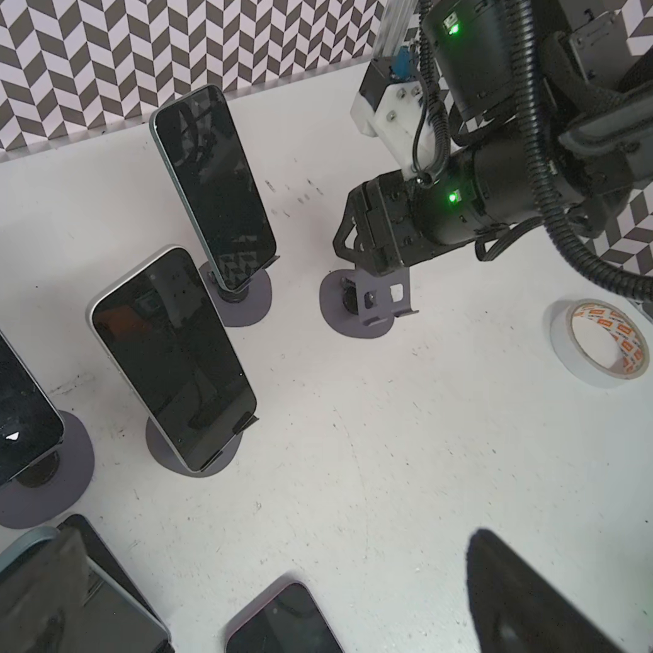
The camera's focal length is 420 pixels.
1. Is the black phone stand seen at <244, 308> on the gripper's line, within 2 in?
no
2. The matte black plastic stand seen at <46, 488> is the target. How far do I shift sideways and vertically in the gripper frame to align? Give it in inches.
It's 6.8 in left and 7.1 in down in the gripper's frame.
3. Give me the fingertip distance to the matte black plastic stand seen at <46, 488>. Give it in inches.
About 12.1 in straight-line.
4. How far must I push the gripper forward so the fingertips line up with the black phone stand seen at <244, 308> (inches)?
13.2 in forward.
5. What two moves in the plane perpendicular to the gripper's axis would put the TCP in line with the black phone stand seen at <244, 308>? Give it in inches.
The in-plane displacement from the gripper axis to the black phone stand seen at <244, 308> amounts to 0.8 in left and 4.3 in down.
